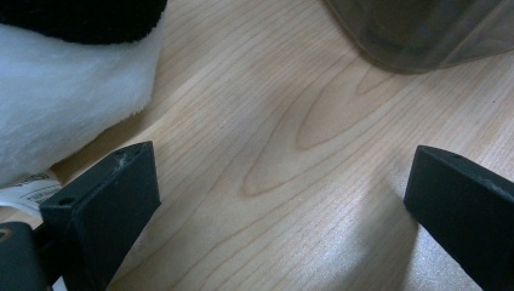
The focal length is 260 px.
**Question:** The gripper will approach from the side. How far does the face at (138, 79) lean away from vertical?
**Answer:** roughly 5°

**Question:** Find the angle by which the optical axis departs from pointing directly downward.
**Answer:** roughly 25°

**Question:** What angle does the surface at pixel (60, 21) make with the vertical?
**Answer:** roughly 1°

